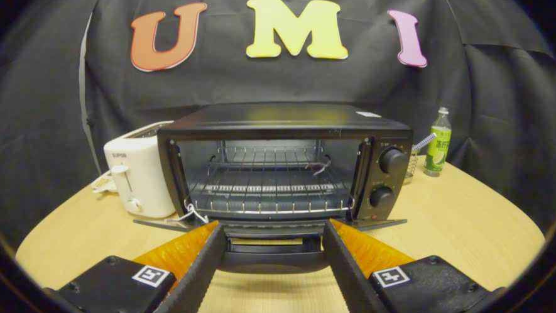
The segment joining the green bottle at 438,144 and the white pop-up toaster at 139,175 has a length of 63 cm.
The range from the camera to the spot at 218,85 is 57 cm.
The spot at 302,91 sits 59 cm from the camera.
